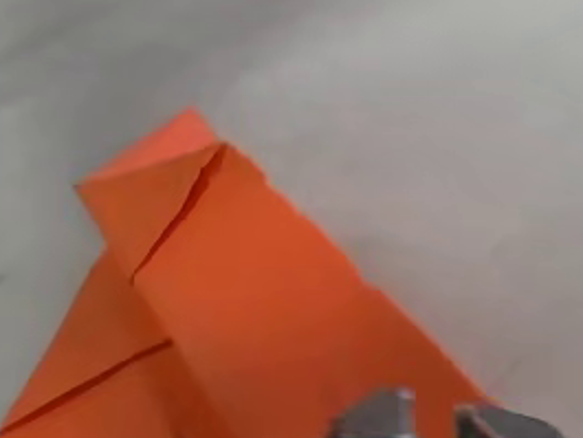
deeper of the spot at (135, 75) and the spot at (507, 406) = the spot at (135, 75)
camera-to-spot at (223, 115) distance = 0.224 m
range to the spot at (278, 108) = 0.221 m
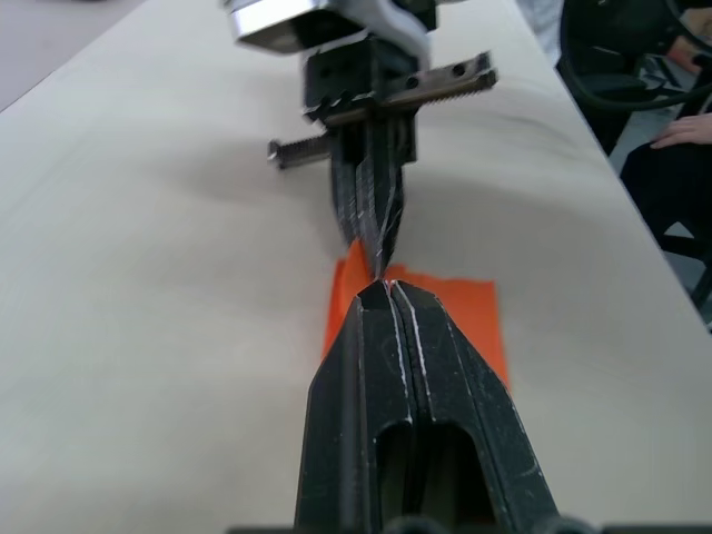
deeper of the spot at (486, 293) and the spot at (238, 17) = the spot at (486, 293)
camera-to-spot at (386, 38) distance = 0.185 m
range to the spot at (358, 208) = 0.197 m
